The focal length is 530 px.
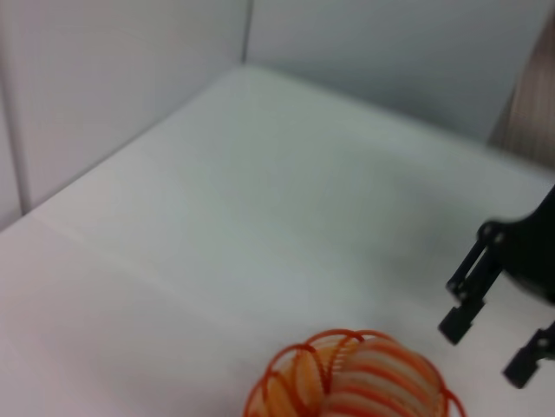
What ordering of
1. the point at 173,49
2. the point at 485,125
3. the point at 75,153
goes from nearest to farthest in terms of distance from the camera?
the point at 75,153 → the point at 173,49 → the point at 485,125

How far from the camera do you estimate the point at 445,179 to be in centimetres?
55.5

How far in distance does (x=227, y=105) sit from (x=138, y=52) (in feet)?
0.444

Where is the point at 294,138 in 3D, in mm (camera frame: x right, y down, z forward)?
(25, -78, 571)

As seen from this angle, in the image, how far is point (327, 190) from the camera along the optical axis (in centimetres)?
51.2

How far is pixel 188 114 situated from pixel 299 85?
159 millimetres

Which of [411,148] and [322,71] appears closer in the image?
[411,148]

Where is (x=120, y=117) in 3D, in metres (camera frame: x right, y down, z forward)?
(-0.144, -0.089, 0.506)

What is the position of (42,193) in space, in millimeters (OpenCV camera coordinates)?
(-192, -15, 445)

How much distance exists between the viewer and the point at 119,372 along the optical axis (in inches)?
13.37

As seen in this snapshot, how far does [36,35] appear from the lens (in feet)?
1.242

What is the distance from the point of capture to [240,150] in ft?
1.774

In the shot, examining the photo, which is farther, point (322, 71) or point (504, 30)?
point (322, 71)

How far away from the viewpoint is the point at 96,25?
0.429 m

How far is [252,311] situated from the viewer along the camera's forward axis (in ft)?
1.286

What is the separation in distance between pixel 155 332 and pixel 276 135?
27.6cm

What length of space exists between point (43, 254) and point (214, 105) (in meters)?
0.270

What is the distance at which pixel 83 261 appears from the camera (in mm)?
404

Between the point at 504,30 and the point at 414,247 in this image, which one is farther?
the point at 504,30

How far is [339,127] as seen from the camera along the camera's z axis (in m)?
0.600

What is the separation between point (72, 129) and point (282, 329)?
0.244m

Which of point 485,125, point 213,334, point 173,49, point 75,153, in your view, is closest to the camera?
point 213,334

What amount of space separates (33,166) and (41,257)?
7.6 centimetres
